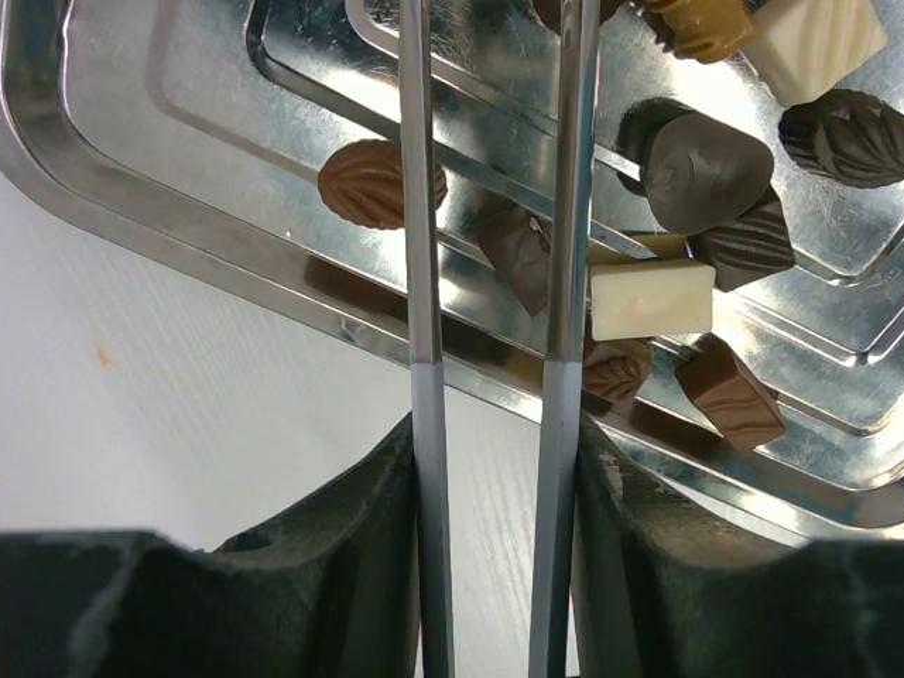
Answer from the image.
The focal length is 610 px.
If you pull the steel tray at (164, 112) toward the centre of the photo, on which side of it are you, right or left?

Right

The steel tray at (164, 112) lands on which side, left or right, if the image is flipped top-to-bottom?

Left

